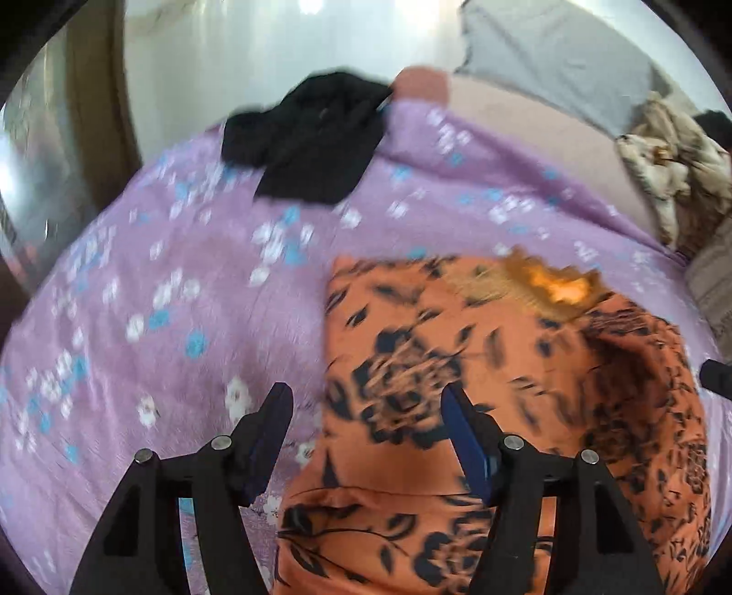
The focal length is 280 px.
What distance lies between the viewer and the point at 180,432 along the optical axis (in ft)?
0.492

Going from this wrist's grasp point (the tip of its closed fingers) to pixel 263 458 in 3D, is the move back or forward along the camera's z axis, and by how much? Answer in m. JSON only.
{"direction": "back", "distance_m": 0.052}

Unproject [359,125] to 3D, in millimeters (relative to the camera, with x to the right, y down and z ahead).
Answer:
(-10, -336, 418)

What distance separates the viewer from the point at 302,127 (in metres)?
0.375

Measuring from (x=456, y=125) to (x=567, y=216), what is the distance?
25.2 cm

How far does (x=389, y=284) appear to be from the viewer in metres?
0.219

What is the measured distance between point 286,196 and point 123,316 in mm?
251

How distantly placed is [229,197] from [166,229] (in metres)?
0.103

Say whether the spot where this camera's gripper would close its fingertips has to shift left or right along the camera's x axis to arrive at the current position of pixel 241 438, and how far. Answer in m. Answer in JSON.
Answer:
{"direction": "left", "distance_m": 0.040}

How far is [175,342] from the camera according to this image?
195 millimetres

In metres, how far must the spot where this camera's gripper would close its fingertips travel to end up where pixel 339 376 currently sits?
0.041

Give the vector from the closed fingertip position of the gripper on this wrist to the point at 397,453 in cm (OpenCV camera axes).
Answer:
(1.9, 4.5, 1.5)

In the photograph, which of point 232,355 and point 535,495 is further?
point 232,355

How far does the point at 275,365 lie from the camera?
194 millimetres

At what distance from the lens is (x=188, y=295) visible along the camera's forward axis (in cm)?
22.8

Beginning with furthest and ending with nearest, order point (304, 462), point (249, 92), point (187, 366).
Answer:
point (249, 92), point (187, 366), point (304, 462)

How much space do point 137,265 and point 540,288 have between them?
1.482ft

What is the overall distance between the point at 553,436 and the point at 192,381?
264 millimetres

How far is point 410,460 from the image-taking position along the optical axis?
5.65 inches

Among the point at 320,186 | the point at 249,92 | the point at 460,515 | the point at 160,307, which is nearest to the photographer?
the point at 460,515

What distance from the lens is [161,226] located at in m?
0.304

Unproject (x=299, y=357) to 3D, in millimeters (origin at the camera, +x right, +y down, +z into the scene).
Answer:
(-48, 32, 200)

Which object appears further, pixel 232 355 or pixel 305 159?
pixel 305 159

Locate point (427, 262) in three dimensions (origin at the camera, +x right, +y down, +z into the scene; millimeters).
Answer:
(58, -48, 251)

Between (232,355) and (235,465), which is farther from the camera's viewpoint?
(232,355)

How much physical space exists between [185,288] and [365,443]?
0.221 metres

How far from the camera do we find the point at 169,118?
0.609 m
